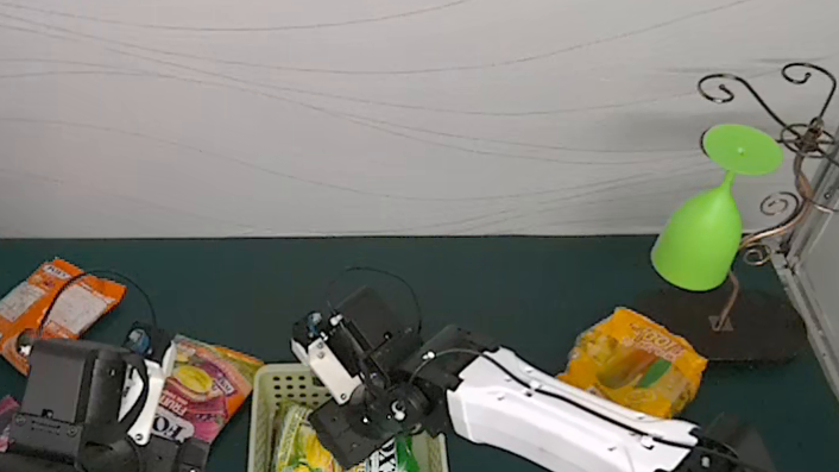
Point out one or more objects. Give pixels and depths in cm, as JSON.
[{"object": "bronze wire glass stand", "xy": [725, 322], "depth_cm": 113.4}, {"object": "green plastic wine glass", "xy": [698, 246], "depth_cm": 92.6}]
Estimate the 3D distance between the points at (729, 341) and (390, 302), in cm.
59.6
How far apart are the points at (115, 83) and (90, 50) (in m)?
0.052
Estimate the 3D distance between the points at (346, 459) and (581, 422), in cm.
29.9
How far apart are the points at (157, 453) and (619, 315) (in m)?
0.652
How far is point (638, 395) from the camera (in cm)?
101.9
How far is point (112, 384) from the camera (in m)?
0.599
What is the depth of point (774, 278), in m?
1.219
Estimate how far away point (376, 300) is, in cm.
74.9
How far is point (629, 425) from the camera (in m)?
0.582
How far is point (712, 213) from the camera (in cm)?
91.2
